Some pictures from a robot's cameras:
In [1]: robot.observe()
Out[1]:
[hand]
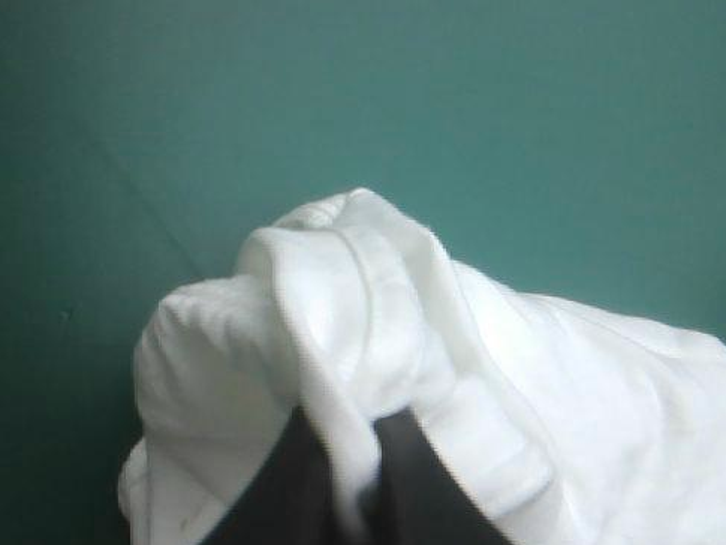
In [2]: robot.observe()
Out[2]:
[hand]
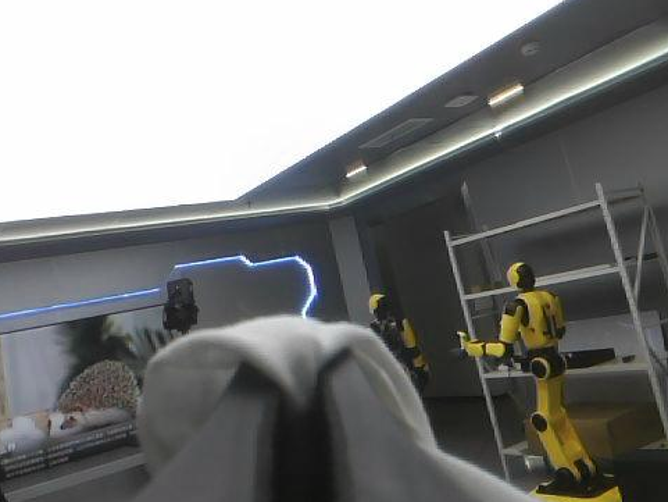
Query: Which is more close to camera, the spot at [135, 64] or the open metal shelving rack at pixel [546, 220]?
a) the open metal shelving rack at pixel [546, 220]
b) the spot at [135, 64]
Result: b) the spot at [135, 64]
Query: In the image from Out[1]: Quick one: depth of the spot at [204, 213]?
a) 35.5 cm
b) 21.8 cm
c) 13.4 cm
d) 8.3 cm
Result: b) 21.8 cm
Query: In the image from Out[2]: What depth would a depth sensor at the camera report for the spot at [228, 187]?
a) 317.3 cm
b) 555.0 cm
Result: b) 555.0 cm
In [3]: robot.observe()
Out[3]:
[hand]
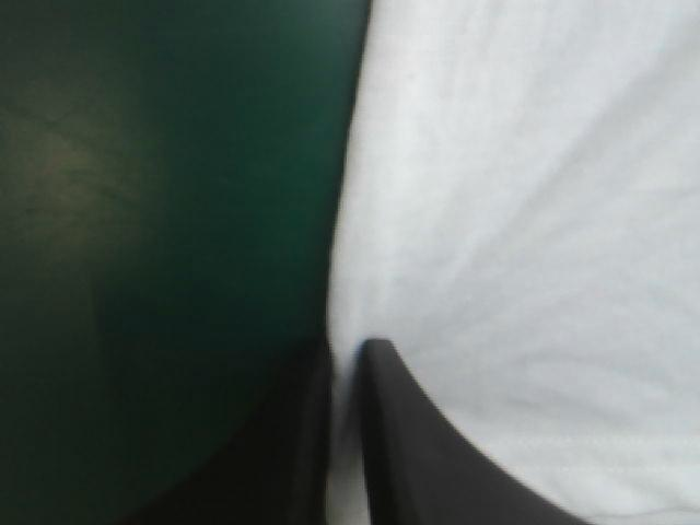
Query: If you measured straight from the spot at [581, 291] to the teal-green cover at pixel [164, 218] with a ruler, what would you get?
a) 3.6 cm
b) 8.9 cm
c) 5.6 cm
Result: b) 8.9 cm
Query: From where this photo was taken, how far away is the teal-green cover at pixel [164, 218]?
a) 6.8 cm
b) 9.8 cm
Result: b) 9.8 cm
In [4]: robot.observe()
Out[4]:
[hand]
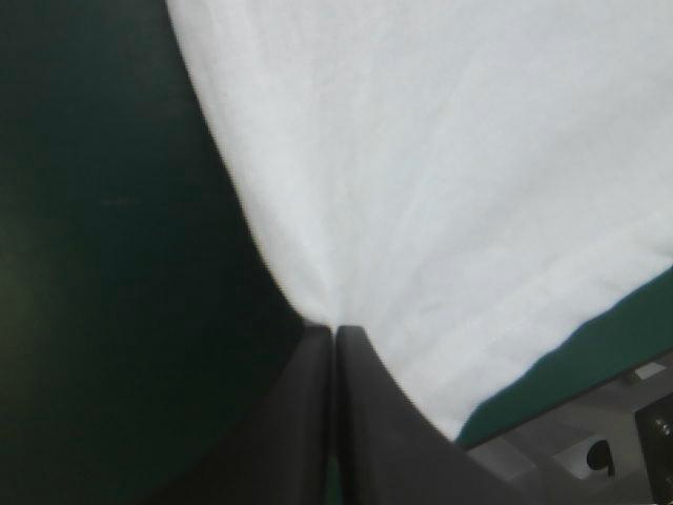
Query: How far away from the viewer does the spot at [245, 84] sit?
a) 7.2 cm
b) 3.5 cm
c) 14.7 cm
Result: c) 14.7 cm
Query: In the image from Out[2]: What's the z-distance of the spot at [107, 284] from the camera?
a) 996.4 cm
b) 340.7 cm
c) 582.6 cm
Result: c) 582.6 cm
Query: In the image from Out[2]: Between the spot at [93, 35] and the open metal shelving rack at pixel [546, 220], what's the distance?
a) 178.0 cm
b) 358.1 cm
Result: b) 358.1 cm
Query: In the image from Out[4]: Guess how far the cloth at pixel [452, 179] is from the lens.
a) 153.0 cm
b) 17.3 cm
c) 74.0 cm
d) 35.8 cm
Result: b) 17.3 cm
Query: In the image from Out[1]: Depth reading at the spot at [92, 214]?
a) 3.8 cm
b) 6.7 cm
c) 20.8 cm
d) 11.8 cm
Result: c) 20.8 cm
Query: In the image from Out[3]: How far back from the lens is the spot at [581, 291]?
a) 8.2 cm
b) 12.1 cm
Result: b) 12.1 cm
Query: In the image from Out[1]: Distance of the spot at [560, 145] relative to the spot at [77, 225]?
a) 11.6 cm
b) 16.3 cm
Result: b) 16.3 cm
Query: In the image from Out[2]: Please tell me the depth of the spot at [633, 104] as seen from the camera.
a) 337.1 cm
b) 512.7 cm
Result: b) 512.7 cm
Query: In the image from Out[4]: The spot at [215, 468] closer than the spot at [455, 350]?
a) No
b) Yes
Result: b) Yes
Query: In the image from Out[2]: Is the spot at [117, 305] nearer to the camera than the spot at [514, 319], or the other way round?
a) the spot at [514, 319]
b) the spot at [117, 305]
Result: a) the spot at [514, 319]
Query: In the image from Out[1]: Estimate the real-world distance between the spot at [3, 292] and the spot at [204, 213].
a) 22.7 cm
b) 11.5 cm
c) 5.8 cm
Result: c) 5.8 cm
